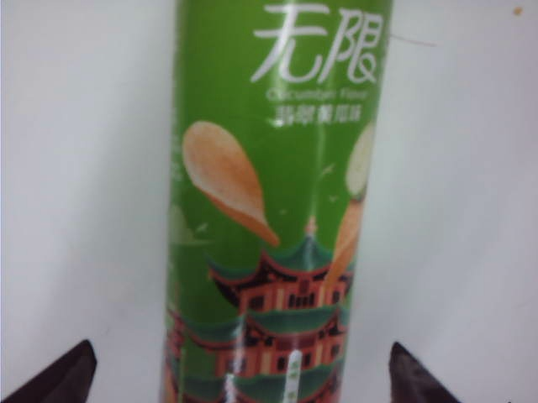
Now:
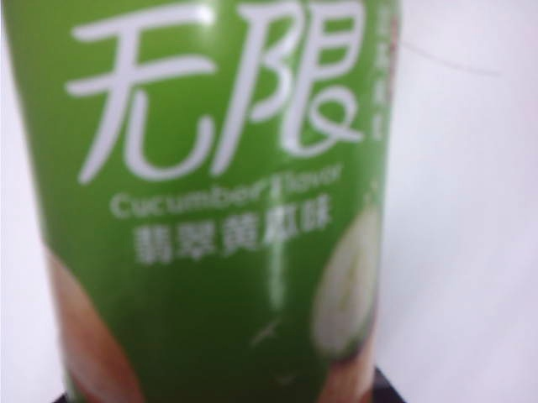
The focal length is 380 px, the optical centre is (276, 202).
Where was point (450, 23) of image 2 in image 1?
out of view
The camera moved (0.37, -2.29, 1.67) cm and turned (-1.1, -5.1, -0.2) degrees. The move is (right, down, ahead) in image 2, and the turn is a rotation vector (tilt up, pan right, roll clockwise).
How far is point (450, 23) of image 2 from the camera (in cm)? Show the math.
In image 1: out of view, so can't triangulate
Estimated depth ~ 12.5 cm
